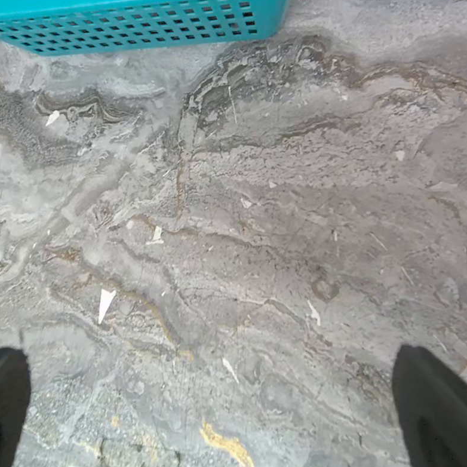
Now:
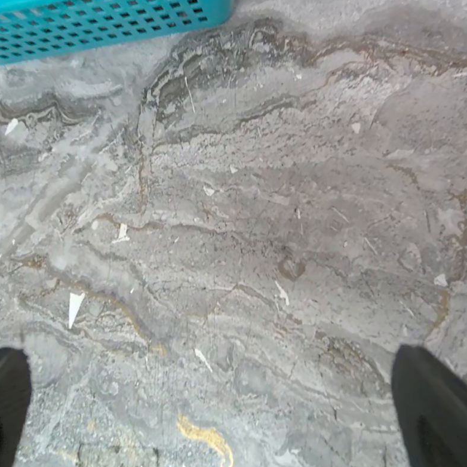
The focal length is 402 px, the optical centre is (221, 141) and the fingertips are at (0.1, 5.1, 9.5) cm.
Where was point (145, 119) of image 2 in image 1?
[186, 124]
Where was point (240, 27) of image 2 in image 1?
[287, 42]
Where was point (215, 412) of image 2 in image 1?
[239, 424]
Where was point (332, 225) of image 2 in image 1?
[369, 251]
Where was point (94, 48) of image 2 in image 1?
[139, 48]
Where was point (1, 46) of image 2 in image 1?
[51, 40]
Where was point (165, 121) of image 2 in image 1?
[206, 129]
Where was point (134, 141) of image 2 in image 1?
[173, 145]
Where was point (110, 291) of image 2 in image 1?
[141, 292]
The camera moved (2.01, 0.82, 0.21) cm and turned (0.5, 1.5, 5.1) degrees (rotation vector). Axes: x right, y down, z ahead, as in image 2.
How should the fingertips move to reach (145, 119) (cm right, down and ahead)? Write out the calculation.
Match in image 1: (186, 124)
Lens distortion: small
Corrected for the turn = (186, 124) rotated by (-0.5, -1.5, -5.1) degrees = (174, 131)
Shift in x = 174 − 145 = 29 px
Pixels from centre = 174 − 221 = -47 px
Depth = (focal length × move right − pixels from centre × move ahead) ÷ shift = (402 × 2.01 − (-47) × 0.21) ÷ 29 = (808.02 − (-9.87)) ÷ 29 = 817.89 ÷ 29 = 28.2 cm
Right of the camera = (x − centre x) × depth ÷ focal length = (145 − 221) × 28.2 ÷ 402 = -5.3 cm
Down from the camera = (y − centre y) × depth ÷ focal length = (119 − 141) × 28.2 ÷ 402 = -1.5 cm
From the fingertips = (right, down, depth) − fingertips = (-5.3, -1.5, 28.2) − (0.1, 5.1, 9.5) = (-5.4, -6.6, 18.7) cm
Between the fingers? no
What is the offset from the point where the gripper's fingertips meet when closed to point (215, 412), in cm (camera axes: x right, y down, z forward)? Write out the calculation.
Match in image 1: (239, 424)
Lens distortion: small
Corrected for the turn = (239, 424) rotated by (-0.5, -1.5, -5.1) degrees = (254, 427)
Shift in x = 254 − 215 = 39 px
Pixels from centre = 254 − 221 = 33 px
Depth = (focal length × move right − pixels from centre × move ahead) ÷ shift = (402 × 2.01 − 33 × 0.21) ÷ 39 = (808.02 − 6.93) ÷ 39 = 801.09 ÷ 39 = 20.5 cm
Right of the camera ≈ -0.3 cm
Down from the camera ≈ 12.9 cm
From the fingertips = (right, down, depth) − fingertips = (-0.3, 12.9, 20.5) − (0.1, 5.1, 9.5) = (-0.4, 7.8, 11.0) cm
Between the fingers? no
